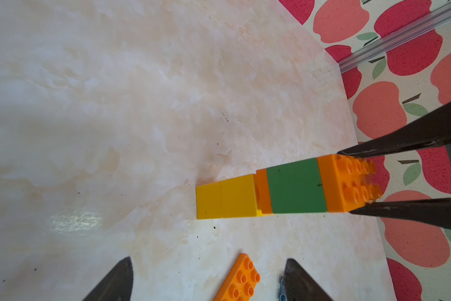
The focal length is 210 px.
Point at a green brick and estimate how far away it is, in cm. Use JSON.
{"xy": [293, 179], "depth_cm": 14.5}
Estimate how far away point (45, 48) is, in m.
0.17
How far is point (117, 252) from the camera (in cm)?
16.5
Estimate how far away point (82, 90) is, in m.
0.18
